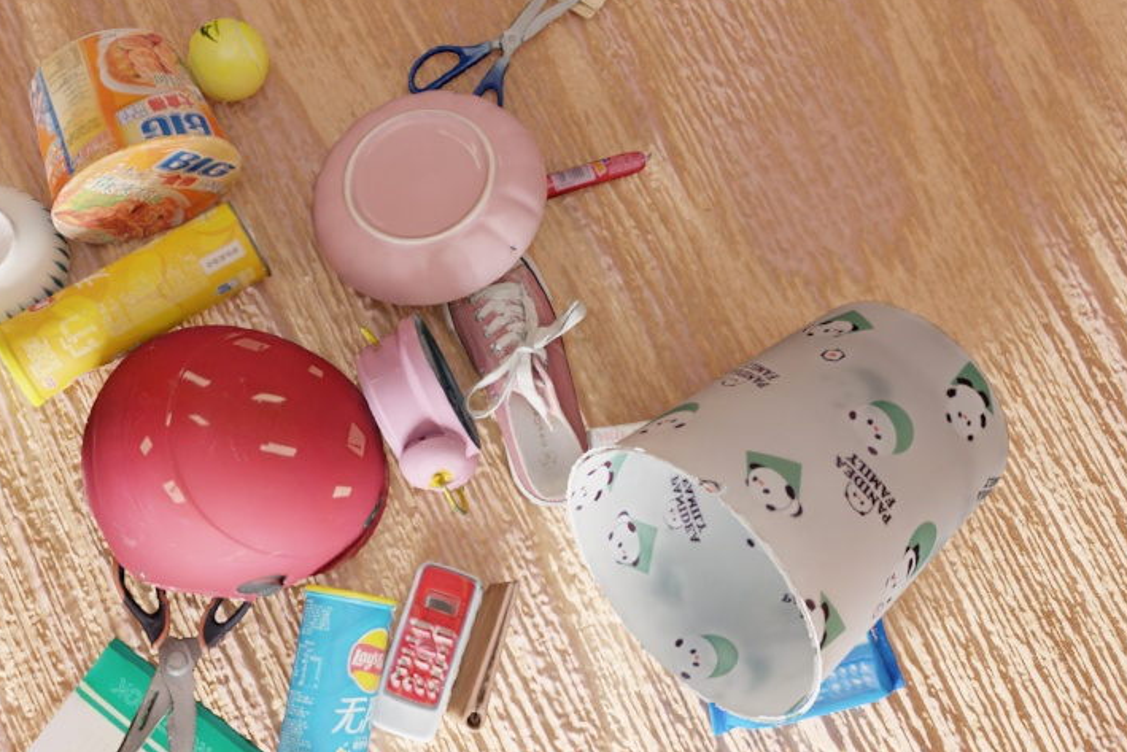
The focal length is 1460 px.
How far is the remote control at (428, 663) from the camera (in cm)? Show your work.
Edges: (452, 567), (399, 736)
True span parallel to the image plane ≈ 13.8 cm
Span in the image = sqrt((452 - 399)^2 + (736 - 567)^2) = 177 px
Distance from the camera = focal length * true span / span in the image = 1460 * 13.8 / 177 = 113.8 cm
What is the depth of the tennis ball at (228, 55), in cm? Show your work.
Edges: (228, 17), (228, 103)
True span parallel to the image plane ≈ 6.9 cm
Span in the image = 103 - 17 = 86 px
Distance from the camera = focal length * true span / span in the image = 1460 * 6.9 / 86 = 117.1 cm
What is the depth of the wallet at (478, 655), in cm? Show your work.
Edges: (501, 581), (465, 727)
True span parallel to the image plane ≈ 11.4 cm
Span in the image = sqrt((501 - 465)^2 + (727 - 581)^2) = 150 px
Distance from the camera = focal length * true span / span in the image = 1460 * 11.4 / 150 = 111.0 cm
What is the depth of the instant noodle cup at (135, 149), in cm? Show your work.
Edges: (129, 28), (129, 241)
True span parallel to the image plane ≈ 16.5 cm
Span in the image = 241 - 28 = 213 px
Distance from the camera = focal length * true span / span in the image = 1460 * 16.5 / 213 = 113.1 cm
